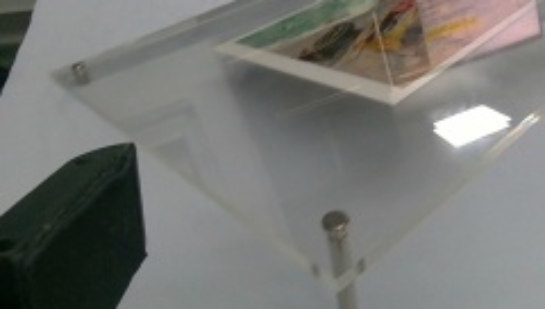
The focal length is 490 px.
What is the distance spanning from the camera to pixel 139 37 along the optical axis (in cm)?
33.7

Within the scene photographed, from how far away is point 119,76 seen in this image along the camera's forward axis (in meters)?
0.28

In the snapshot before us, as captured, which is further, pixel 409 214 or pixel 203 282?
pixel 203 282

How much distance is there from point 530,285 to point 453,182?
77 millimetres

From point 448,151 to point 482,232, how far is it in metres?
0.07

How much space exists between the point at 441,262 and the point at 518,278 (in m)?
0.03

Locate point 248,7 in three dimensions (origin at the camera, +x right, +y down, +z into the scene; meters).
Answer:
(-0.016, -0.104, 0.347)

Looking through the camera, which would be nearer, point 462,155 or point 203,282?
point 462,155

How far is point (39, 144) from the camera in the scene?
0.868 feet

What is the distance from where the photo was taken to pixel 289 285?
201mm

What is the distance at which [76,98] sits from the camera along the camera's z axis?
0.947 feet

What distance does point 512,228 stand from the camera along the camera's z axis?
218 mm

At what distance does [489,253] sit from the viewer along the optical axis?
0.21 m

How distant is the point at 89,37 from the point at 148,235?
0.596ft

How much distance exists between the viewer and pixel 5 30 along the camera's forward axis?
136.3 cm

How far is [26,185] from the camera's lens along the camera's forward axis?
244mm

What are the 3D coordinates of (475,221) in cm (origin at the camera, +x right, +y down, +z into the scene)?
(9.3, 3.1, 22.1)

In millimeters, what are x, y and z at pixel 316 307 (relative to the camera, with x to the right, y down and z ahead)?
(18, 60, 194)

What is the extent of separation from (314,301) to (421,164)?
7.1 cm

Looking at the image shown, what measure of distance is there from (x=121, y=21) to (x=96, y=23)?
0.057 feet
